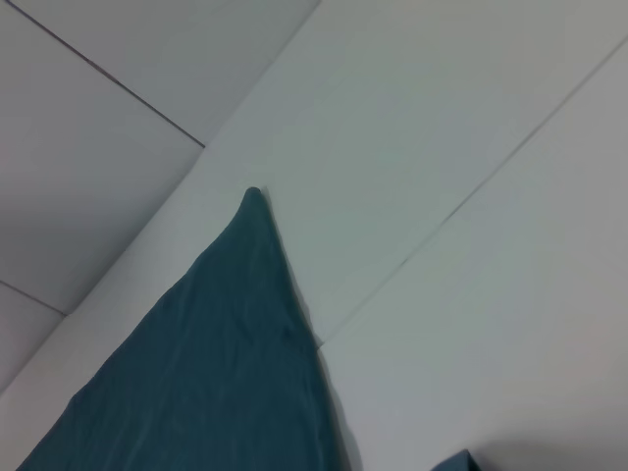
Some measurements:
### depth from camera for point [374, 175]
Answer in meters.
0.471m

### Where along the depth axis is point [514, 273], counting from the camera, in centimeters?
30.4cm

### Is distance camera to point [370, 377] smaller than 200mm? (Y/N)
N

